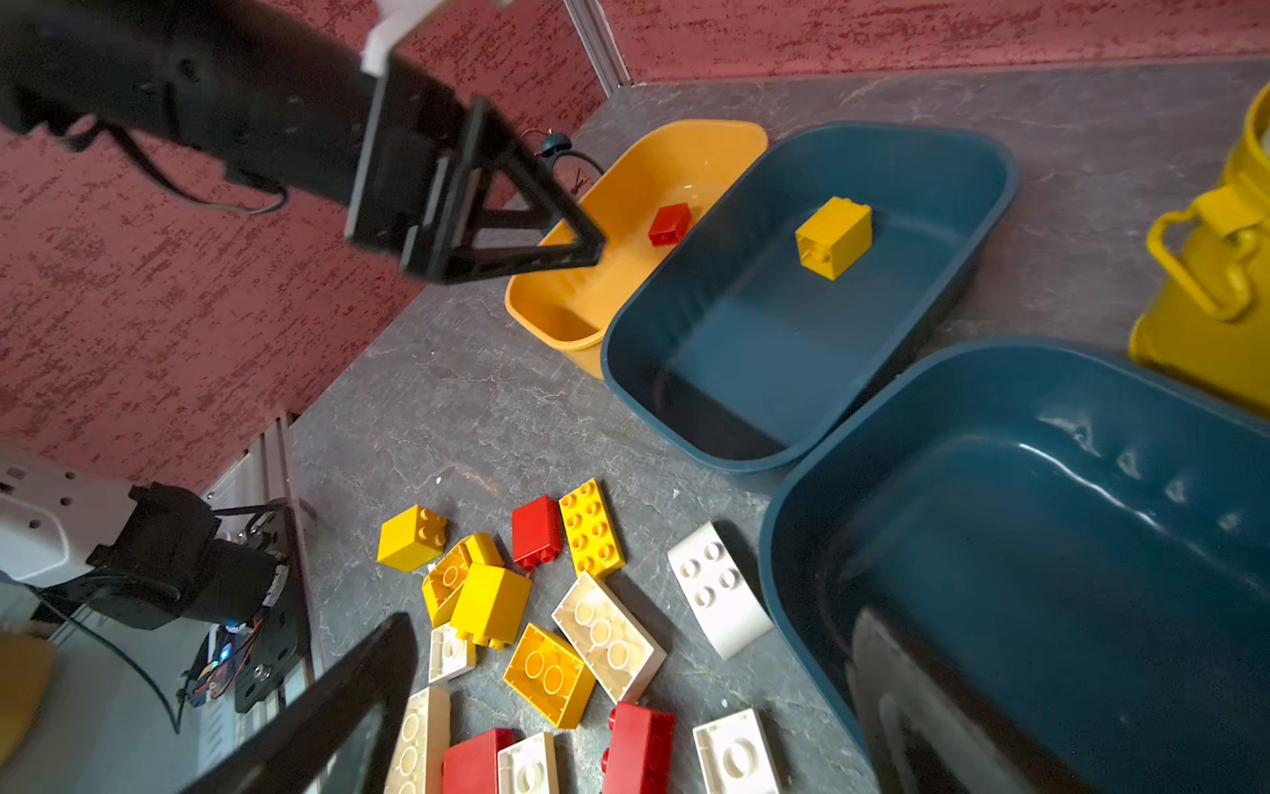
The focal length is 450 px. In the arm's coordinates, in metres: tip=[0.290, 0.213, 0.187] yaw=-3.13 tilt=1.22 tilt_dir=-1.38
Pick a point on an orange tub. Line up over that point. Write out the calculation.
Orange tub: at (690, 158)
Where the gripper would land: (781, 725)
Gap right in the picture ≈ 0.021 m, ignoring height (the point only appears left of the landing spot because of the viewpoint)
Gap up in the picture ≈ 0.433 m
Picture right, in the arm's axes = (cos(yaw), sin(yaw)) = (cos(-3.13), sin(-3.13)) = (-1.000, -0.012)
Picture up, in the arm's axes = (-sin(yaw), cos(yaw)) = (0.012, -1.000)
Move = gap right × picture right + gap up × picture up = 0.021 × (-1.000, -0.012) + 0.433 × (0.012, -1.000) = (-0.016, -0.433) m
Target = tip + move = (0.290, 0.213) + (-0.016, -0.433) = (0.274, -0.220) m
Distance to move = √((-0.016)² + (-0.433)²) = 0.433 m
Lined up already (within 0.02 m)? 0.433 ≥ 0.02, so no
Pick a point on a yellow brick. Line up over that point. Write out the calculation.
Yellow brick: at (835, 235)
Where the gripper would land: (781, 725)
Gap right in the picture ≈ 0.105 m
Gap up in the picture ≈ 0.251 m
Picture right, in the arm's axes = (cos(yaw), sin(yaw)) = (cos(-3.13), sin(-3.13)) = (-1.000, -0.012)
Picture up, in the arm's axes = (-sin(yaw), cos(yaw)) = (0.012, -1.000)
Move = gap right × picture right + gap up × picture up = 0.105 × (-1.000, -0.012) + 0.251 × (0.012, -1.000) = (-0.102, -0.252) m
Target = tip + move = (0.290, 0.213) + (-0.102, -0.252) = (0.188, -0.039) m
Distance to move = √((-0.102)² + (-0.252)²) = 0.272 m
Lined up already (within 0.02 m)? 0.272 ≥ 0.02, so no
